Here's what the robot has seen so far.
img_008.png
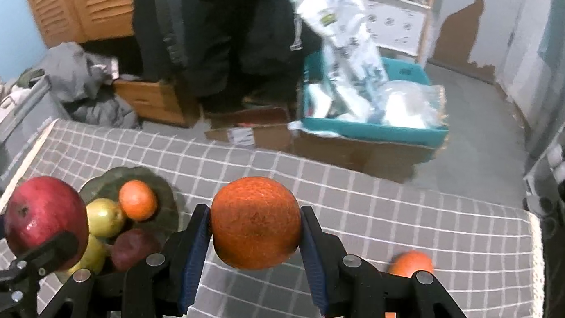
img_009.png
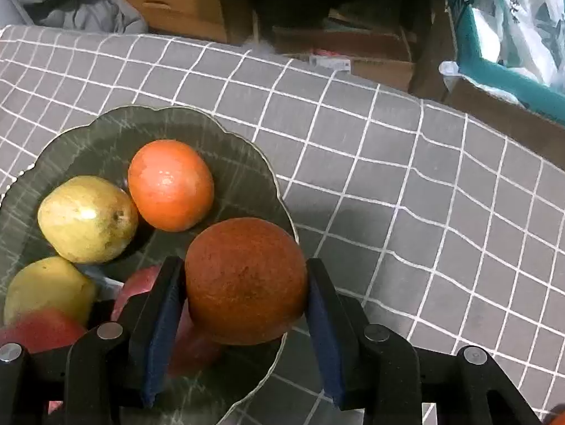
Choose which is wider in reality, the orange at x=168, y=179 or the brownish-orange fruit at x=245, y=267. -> the orange
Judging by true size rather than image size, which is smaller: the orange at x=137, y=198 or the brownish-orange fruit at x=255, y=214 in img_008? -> the brownish-orange fruit
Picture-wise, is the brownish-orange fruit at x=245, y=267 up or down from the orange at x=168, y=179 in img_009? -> down
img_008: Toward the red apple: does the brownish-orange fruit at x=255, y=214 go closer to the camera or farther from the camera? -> farther
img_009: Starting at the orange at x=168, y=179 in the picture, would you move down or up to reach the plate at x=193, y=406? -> down
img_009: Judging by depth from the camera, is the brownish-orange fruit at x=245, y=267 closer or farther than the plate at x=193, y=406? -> closer
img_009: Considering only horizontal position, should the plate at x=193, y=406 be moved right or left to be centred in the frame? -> right
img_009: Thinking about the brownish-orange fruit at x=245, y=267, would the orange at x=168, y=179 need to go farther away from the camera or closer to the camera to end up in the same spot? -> closer
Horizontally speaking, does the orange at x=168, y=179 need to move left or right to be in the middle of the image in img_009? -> right
